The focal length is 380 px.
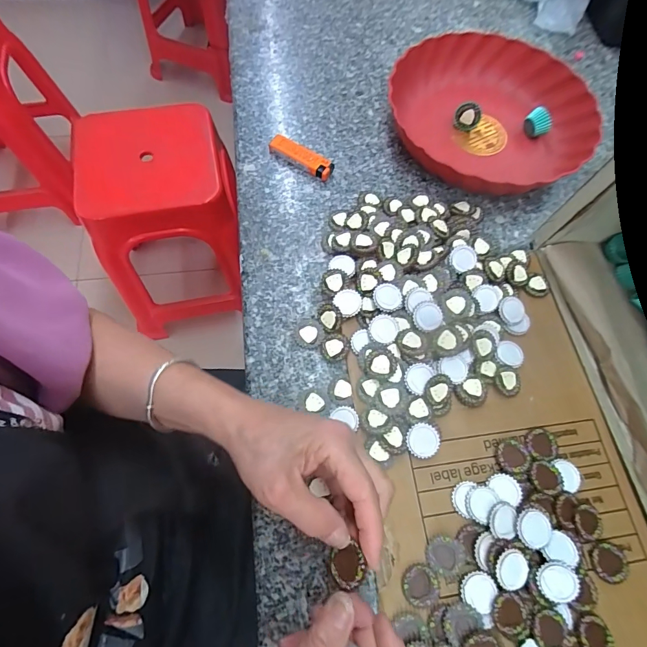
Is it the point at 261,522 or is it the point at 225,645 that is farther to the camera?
the point at 225,645

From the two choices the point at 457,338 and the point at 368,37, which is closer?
the point at 457,338

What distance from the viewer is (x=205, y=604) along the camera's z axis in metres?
0.359

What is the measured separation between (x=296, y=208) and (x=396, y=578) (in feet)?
1.198

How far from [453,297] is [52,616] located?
35.7cm

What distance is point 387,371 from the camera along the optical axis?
0.337 m

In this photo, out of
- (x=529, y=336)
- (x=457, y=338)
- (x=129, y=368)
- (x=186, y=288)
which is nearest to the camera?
(x=129, y=368)

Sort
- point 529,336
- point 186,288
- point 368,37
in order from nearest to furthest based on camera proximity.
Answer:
point 529,336
point 368,37
point 186,288

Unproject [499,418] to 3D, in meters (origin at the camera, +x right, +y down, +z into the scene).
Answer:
(0.159, 0.085, 0.346)

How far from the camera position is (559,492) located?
315 mm

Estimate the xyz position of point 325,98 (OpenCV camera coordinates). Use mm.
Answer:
(2, -292, 499)

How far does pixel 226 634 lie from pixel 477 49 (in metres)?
0.711

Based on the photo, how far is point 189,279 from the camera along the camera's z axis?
121.6 cm

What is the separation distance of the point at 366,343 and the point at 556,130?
0.382 m

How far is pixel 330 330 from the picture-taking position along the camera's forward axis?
0.370 m

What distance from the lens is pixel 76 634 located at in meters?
0.224

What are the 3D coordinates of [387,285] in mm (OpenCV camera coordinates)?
(61, -37, 366)

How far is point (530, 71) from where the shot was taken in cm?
49.1

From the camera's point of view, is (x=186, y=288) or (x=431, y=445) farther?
(x=186, y=288)

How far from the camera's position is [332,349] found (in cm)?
36.3

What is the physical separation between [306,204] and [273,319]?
14.5 centimetres

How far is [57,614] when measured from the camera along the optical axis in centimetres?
20.9

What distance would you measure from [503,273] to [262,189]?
0.278 meters
